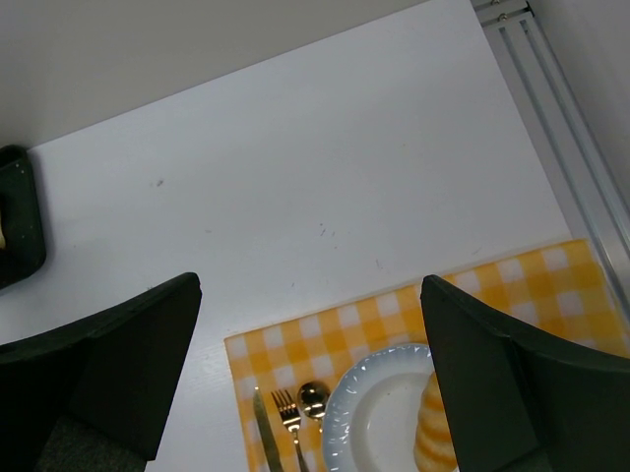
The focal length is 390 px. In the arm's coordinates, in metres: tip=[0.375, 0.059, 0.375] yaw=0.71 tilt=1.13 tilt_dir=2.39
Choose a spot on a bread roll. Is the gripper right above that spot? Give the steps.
Bread roll: pixel (431, 433)
Where the gripper would land: (384, 315)
Offset right in the picture ≈ 0.047 m
Offset up in the picture ≈ -0.121 m
Picture right, in the arm's axes = (cos(yaw), sin(yaw)) = (cos(0.71), sin(0.71)) = (0.758, 0.652)
Picture up, in the arm's axes = (-sin(yaw), cos(yaw)) = (-0.652, 0.758)
Move = offset right · picture right + offset up · picture up = 0.047 · (0.758, 0.652) + (-0.121) · (-0.652, 0.758) = (0.115, -0.061) m
New position = tip + move = (0.375, 0.059) + (0.115, -0.061) = (0.490, -0.002) m
Length of the move = √(0.115² + (-0.061)²) = 0.130 m
Lined up (within 0.02 m)? 0.130 ≥ 0.02, so no
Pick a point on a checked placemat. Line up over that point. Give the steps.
Checked placemat: pixel (295, 339)
Where the gripper would land: (384, 315)
Offset right in the picture ≈ -0.111 m
Offset up in the picture ≈ -0.030 m
Picture right, in the arm's axes = (cos(yaw), sin(yaw)) = (cos(0.71), sin(0.71)) = (0.758, 0.652)
Picture up, in the arm's axes = (-sin(yaw), cos(yaw)) = (-0.652, 0.758)
Move = offset right · picture right + offset up · picture up = -0.111 · (0.758, 0.652) + (-0.030) · (-0.652, 0.758) = (-0.065, -0.095) m
New position = tip + move = (0.375, 0.059) + (-0.065, -0.095) = (0.310, -0.036) m
Length of the move = √((-0.065)² + (-0.095)²) = 0.115 m
Lined up before the move (within 0.02 m)? 0.115 ≥ 0.02, so no
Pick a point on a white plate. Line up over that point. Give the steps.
White plate: pixel (364, 413)
Where the gripper would land: (384, 315)
Offset right in the picture ≈ -0.026 m
Offset up in the picture ≈ -0.112 m
Picture right, in the arm's axes = (cos(yaw), sin(yaw)) = (cos(0.71), sin(0.71)) = (0.758, 0.652)
Picture up, in the arm's axes = (-sin(yaw), cos(yaw)) = (-0.652, 0.758)
Move = offset right · picture right + offset up · picture up = -0.026 · (0.758, 0.652) + (-0.112) · (-0.652, 0.758) = (0.053, -0.102) m
New position = tip + move = (0.375, 0.059) + (0.053, -0.102) = (0.428, -0.043) m
Length of the move = √(0.053² + (-0.102)²) = 0.115 m
Lined up before the move (within 0.02 m)? 0.115 ≥ 0.02, so no
